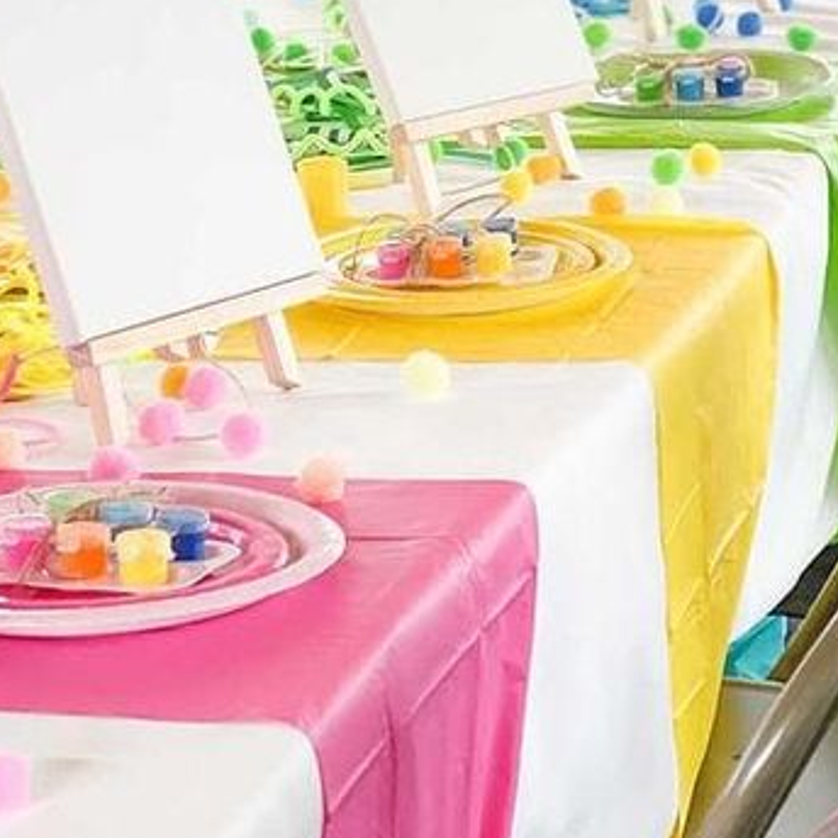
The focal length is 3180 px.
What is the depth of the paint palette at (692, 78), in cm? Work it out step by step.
Endpoints: (595, 90), (831, 78)
Real size ~ 21.6 cm
Apparent size = sqrt((831 - 595)**2 + (90 - 78)**2) = 236 px
Distance from the camera = focal length * real size / apparent size = 3180 * 21.6 / 236 = 291.1 cm
